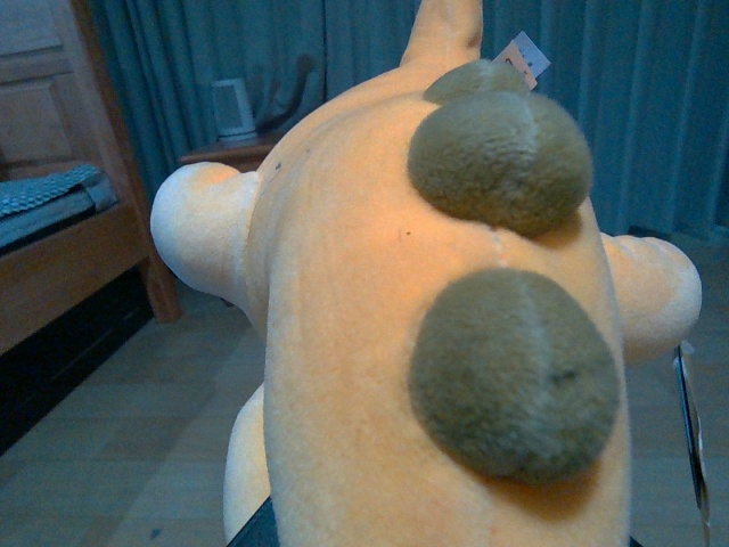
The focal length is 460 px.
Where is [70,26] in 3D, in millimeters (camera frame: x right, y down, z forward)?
(-683, -584, 1042)

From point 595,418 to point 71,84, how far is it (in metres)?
1.375

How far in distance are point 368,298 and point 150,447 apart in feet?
3.393

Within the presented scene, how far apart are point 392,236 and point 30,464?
117.9 centimetres

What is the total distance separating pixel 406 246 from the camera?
0.201ft

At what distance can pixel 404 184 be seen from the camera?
0.219ft

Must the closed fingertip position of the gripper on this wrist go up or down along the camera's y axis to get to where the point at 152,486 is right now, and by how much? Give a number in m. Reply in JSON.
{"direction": "down", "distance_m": 0.365}

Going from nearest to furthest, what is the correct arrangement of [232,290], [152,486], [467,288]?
[467,288] < [232,290] < [152,486]

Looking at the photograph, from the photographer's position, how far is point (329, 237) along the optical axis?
0.223ft

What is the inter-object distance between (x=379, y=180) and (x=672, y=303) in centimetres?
10.2

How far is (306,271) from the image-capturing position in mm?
68

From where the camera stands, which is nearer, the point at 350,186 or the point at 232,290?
the point at 350,186

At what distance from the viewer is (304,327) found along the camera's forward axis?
2.53 inches

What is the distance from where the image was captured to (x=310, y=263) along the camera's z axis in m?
0.068

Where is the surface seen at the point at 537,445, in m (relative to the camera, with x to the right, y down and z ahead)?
(0.017, 0.016, 0.043)

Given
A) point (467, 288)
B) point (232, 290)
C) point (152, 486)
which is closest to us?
point (467, 288)

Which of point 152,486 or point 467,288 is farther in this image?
point 152,486

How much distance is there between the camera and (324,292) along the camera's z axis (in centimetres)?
6.4

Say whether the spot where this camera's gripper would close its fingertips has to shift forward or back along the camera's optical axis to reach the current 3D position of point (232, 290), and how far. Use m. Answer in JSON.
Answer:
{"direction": "forward", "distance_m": 0.027}

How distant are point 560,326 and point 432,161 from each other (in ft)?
0.093

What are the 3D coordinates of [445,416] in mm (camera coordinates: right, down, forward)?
(9, 15, 48)

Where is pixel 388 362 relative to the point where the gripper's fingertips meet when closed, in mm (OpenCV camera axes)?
(-5, -12, -45)

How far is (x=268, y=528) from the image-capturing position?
6.5 centimetres

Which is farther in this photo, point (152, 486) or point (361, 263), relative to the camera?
point (152, 486)

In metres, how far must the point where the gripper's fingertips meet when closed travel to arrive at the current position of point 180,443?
0.965

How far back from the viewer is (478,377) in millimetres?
46
